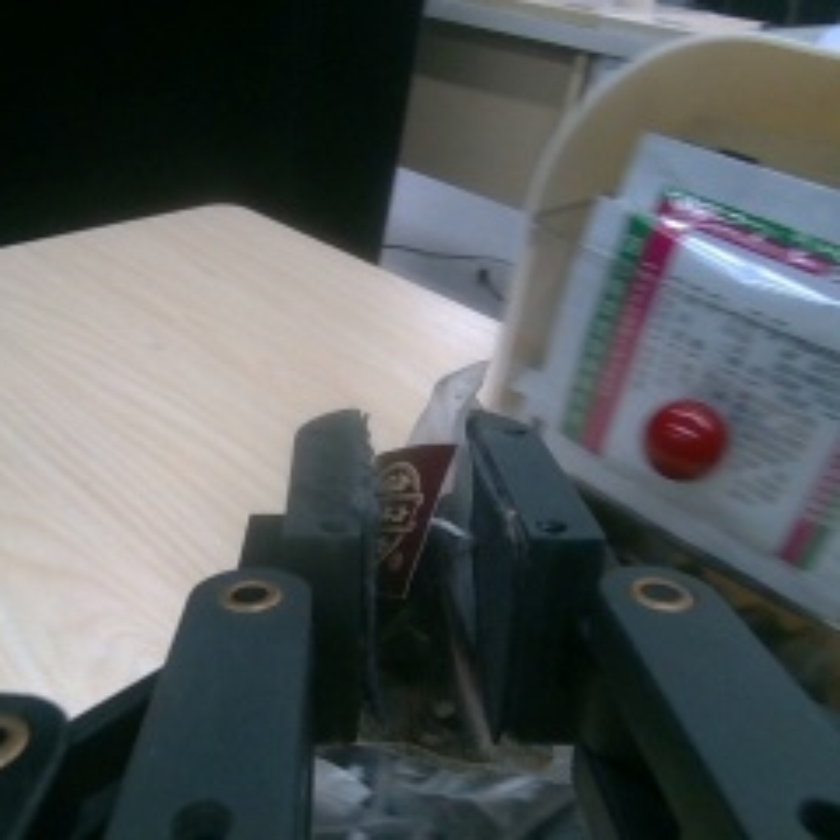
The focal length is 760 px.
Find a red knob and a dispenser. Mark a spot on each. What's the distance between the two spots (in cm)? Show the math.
Red knob: at (687, 435), depth ≈ 15.9 cm
Dispenser: at (827, 351), depth ≈ 14.4 cm
Offset in the image plane ≈ 2.6 cm
Depth offset = 15.9 - 14.4 = 1.5 cm
Straight-line distance = sqrt(offset in the image plane^2 + depth offset^2) = sqrt(2.6^2 + 1.5^2) = 3.0 cm
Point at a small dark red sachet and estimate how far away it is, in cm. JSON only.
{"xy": [404, 509], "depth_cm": 10.2}
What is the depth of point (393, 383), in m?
0.437
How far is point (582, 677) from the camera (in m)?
0.077
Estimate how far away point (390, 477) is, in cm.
11.0
